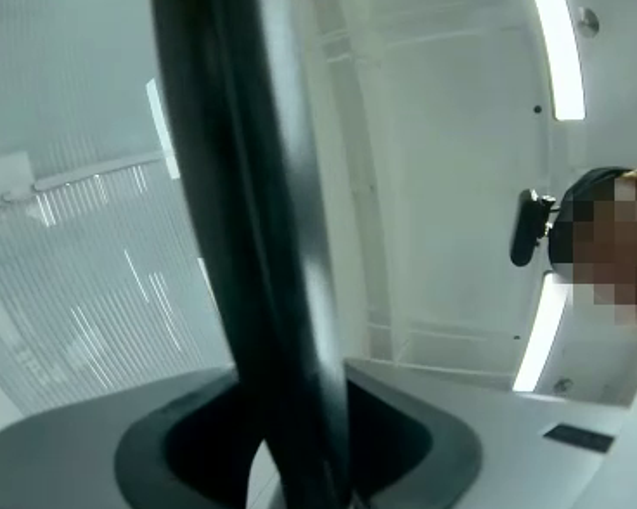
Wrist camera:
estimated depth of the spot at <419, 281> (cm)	229.5
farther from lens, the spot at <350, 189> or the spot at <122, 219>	spot at <350, 189>
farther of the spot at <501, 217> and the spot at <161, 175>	spot at <501, 217>
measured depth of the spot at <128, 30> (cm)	60.1
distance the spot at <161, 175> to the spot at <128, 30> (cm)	58.2
